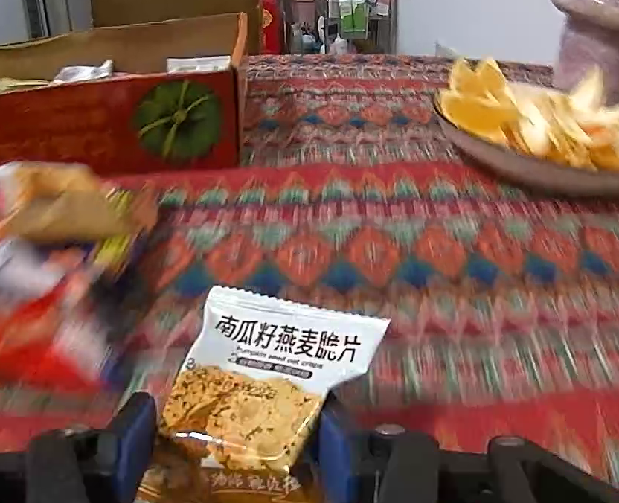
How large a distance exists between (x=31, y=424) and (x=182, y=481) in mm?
93

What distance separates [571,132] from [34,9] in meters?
3.661

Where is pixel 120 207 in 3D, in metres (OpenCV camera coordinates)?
(-0.091, -0.022, 0.257)

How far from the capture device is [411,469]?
0.082m

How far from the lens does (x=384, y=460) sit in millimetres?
95

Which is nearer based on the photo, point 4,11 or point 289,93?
point 289,93

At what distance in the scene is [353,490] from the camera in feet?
0.305

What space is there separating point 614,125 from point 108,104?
0.361 m

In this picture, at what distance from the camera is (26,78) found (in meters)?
0.499

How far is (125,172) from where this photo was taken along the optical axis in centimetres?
34.9

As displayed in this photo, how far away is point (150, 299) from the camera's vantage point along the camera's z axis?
0.794ft

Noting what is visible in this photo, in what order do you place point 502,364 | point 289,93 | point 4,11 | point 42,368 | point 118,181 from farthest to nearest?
point 4,11 → point 289,93 → point 118,181 → point 502,364 → point 42,368

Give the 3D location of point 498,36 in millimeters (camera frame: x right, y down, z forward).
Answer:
(397, -440, 1034)

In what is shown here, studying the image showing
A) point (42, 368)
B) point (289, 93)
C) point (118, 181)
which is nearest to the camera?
point (42, 368)

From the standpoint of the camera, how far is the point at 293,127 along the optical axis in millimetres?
413

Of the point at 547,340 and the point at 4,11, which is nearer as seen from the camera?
the point at 547,340

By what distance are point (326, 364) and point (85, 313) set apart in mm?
113

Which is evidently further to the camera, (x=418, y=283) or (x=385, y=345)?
(x=418, y=283)

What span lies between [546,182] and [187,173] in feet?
0.741

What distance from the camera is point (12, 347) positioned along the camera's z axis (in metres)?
0.183

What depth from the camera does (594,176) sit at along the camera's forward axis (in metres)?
0.302

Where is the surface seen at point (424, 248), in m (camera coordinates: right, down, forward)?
(0.059, -0.002, 0.280)

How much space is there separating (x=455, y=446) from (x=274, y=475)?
8.9 centimetres
